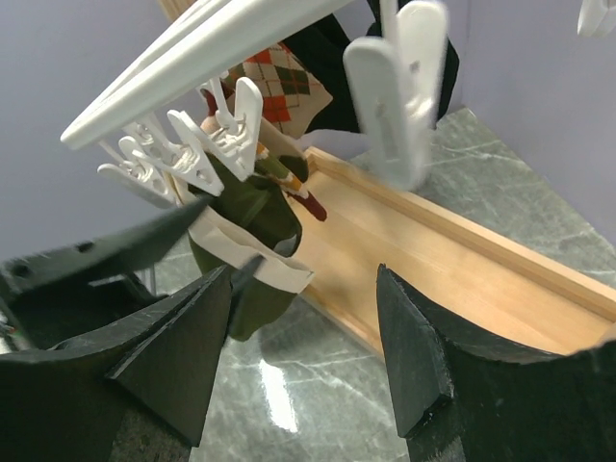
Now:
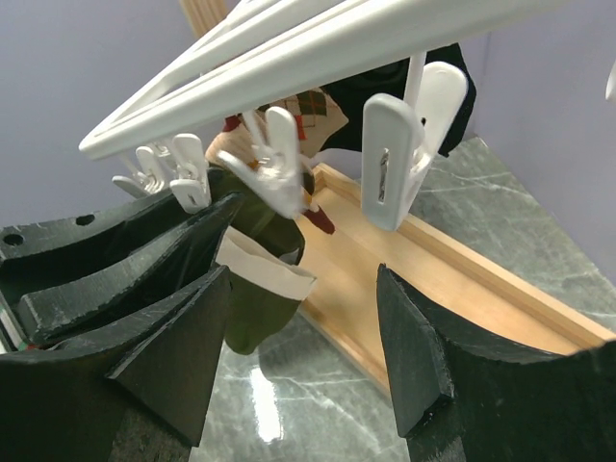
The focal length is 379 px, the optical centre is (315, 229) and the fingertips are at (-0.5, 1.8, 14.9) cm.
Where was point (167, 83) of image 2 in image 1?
[142, 64]
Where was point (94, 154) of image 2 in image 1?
[76, 143]
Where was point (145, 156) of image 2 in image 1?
[129, 146]
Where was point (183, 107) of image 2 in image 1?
[153, 80]
